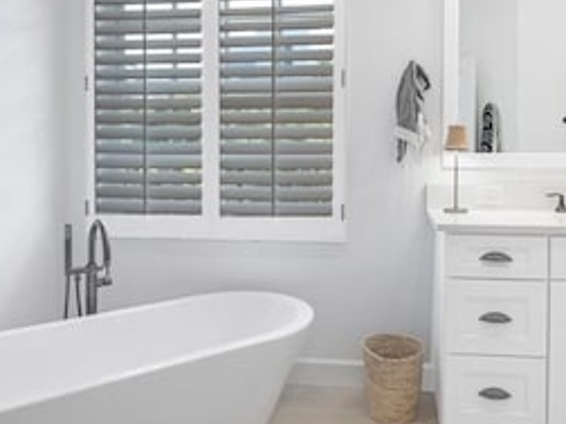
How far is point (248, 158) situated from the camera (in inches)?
105

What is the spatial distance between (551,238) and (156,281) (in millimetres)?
1983

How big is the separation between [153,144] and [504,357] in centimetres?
197

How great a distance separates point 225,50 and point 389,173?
1052 millimetres

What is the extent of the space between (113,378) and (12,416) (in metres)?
0.26

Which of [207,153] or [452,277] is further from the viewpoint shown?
[207,153]

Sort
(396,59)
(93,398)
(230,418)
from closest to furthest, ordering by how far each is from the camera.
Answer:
(93,398), (230,418), (396,59)

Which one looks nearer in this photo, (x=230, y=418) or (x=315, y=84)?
(x=230, y=418)

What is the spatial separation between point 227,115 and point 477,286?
146cm

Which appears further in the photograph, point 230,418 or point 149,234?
point 149,234

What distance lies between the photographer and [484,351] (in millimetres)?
2020

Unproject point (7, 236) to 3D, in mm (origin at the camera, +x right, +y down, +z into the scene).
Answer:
(-1262, 92, 2577)

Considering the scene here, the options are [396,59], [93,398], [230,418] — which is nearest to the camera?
[93,398]

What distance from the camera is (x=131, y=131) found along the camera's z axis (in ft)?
9.22

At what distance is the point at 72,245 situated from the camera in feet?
9.69

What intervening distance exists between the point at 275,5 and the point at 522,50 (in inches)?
49.0

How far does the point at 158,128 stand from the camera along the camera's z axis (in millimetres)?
2765

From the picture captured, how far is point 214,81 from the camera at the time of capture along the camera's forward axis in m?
2.64

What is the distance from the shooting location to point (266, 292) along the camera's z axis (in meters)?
2.57

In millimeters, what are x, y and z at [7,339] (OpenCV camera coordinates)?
(-1054, 480, 2197)

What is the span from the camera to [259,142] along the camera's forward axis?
2644 mm

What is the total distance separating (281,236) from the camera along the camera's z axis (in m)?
2.68

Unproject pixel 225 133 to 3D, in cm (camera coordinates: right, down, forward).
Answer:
(-28, -42, 266)
